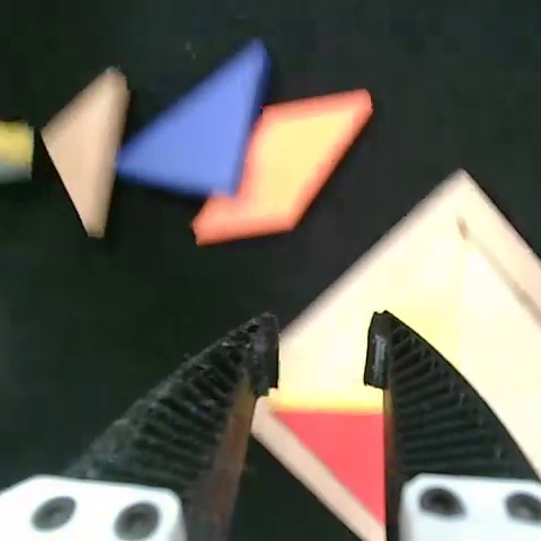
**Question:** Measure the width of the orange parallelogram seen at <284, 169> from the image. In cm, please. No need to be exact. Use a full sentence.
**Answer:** Side to side, the width of the orange parallelogram seen at <284, 169> is about 3 cm.

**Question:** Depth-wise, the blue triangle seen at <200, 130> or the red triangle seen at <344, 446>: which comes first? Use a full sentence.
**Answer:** For the blue triangle seen at <200, 130> versus the red triangle seen at <344, 446>, closer to the camera is the blue triangle.

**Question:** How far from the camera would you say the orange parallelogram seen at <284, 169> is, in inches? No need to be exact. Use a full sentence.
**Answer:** Relative to the camera, the orange parallelogram seen at <284, 169> sits at a depth of 7 in.

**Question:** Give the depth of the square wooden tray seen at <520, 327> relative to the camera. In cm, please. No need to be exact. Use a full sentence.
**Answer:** The square wooden tray seen at <520, 327> sits 20 cm from the camera.

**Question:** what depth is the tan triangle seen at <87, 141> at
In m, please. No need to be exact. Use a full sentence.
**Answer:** From where the picture was taken, the tan triangle seen at <87, 141> is about 0.18 m away.

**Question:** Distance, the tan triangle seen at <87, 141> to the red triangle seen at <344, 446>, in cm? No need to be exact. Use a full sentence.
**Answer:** A straight line from the tan triangle seen at <87, 141> to the red triangle seen at <344, 446> would be 15 cm long.

